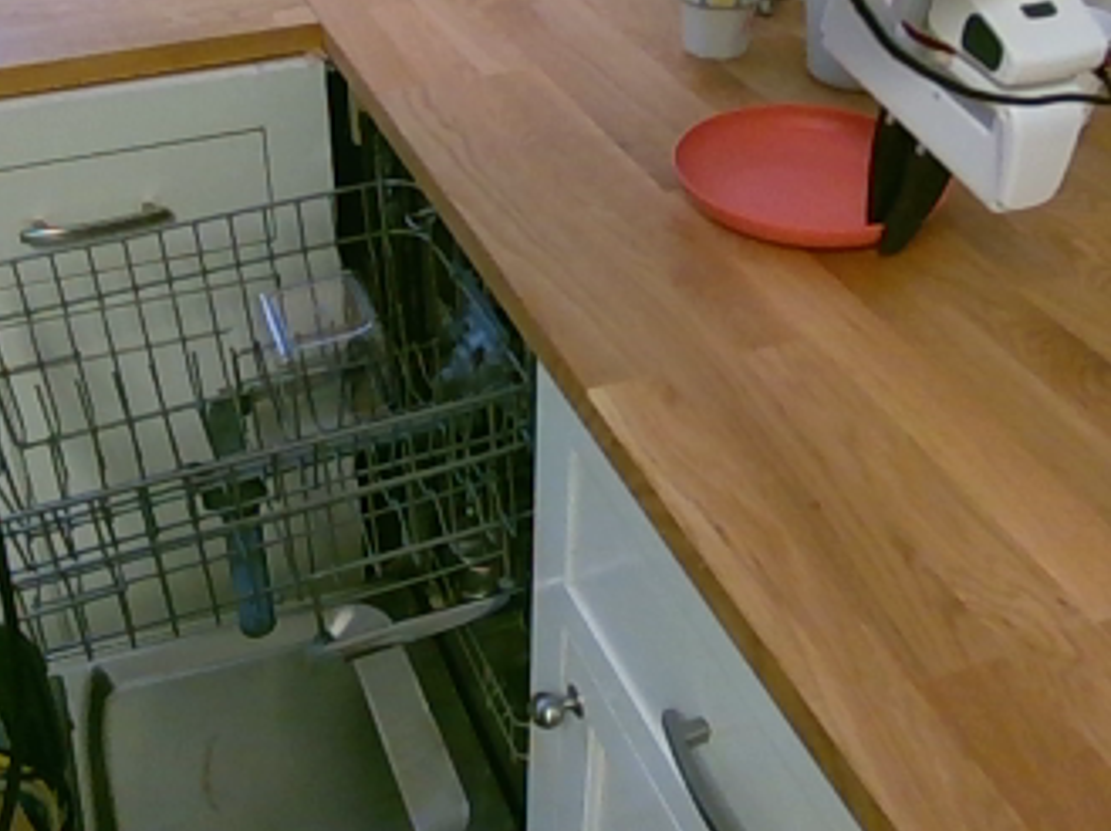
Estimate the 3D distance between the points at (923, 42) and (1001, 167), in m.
0.087
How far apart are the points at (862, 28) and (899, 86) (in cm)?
5.0
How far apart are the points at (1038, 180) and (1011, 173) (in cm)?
2.0
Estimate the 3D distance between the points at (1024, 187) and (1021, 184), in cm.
0.4
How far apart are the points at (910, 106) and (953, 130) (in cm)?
4.3
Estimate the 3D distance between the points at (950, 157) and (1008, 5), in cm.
9.8
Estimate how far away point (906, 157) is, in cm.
83.5
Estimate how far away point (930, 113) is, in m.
0.779
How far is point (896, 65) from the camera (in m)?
0.802
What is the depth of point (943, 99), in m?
0.765
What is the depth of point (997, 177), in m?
0.730
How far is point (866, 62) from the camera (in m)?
0.832
